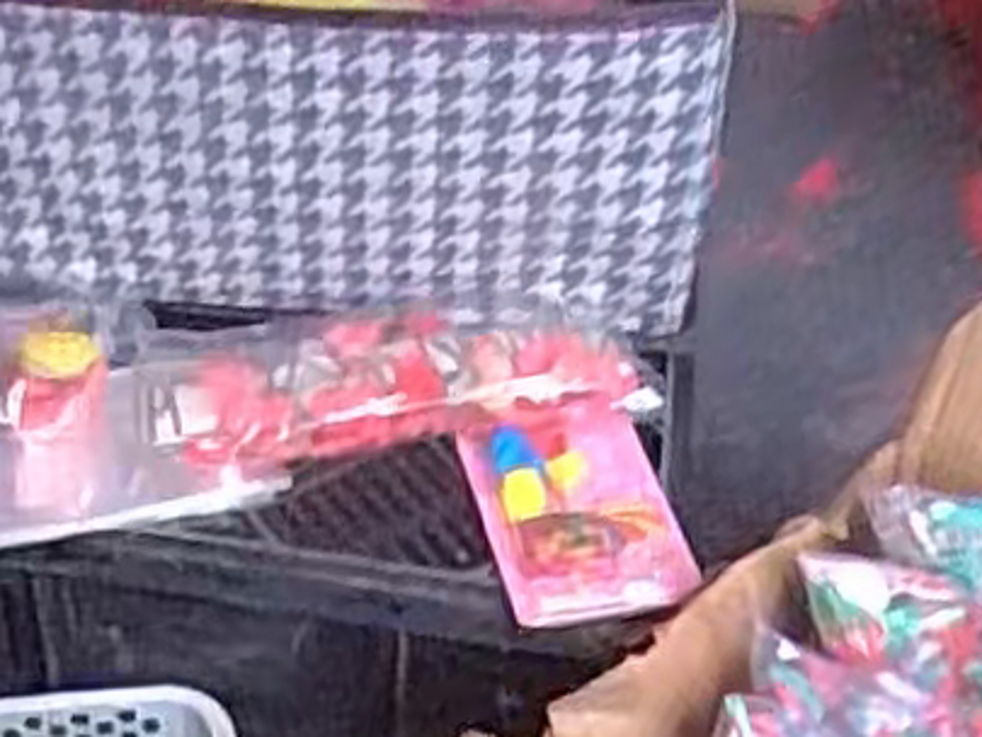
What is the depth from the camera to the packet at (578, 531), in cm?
67.4
